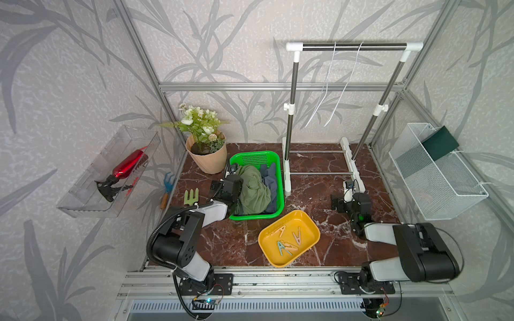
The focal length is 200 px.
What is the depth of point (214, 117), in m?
0.974
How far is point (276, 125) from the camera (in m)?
1.178
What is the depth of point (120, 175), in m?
0.644
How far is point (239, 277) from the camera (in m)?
0.779
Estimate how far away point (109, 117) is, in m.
0.698
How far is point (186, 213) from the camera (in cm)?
51.7
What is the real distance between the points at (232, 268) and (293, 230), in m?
0.295
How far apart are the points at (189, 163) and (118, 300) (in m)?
0.655
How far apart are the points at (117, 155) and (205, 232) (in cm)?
46.5
